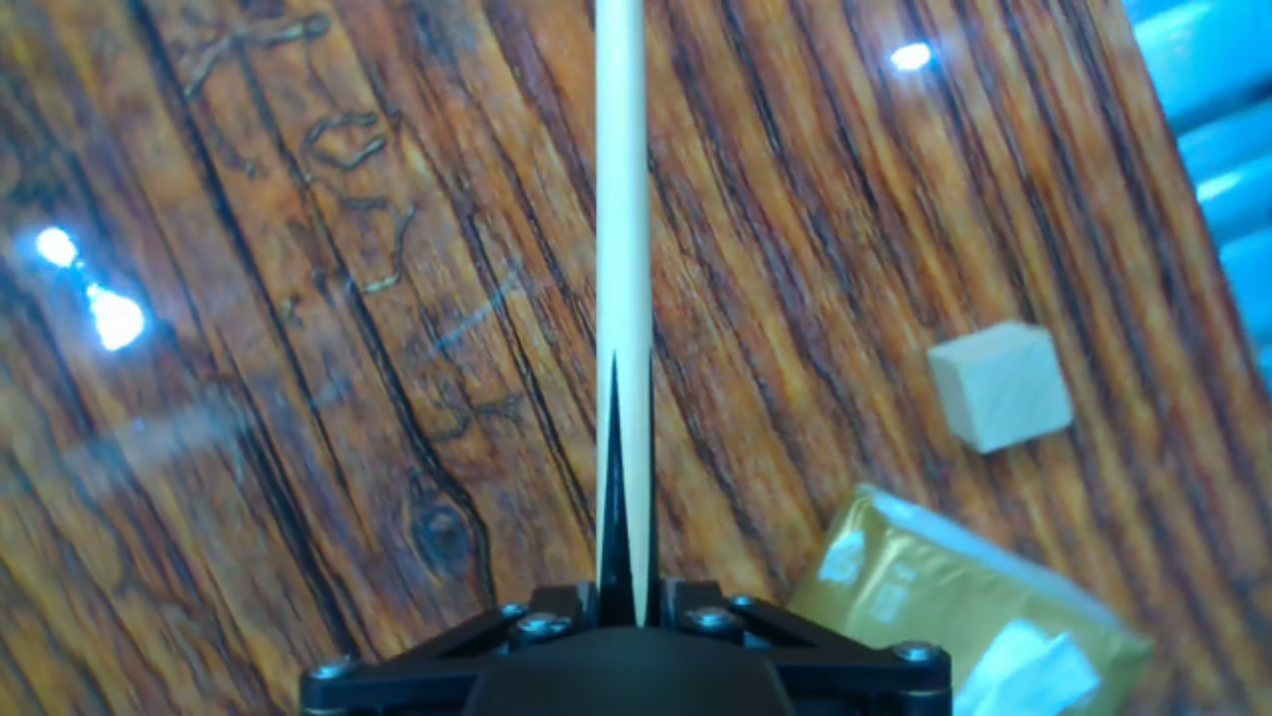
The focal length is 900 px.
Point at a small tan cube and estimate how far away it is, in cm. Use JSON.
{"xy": [1004, 386], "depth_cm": 28.1}
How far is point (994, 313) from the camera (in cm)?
30.8
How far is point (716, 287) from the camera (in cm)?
30.6
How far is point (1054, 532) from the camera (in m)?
0.320
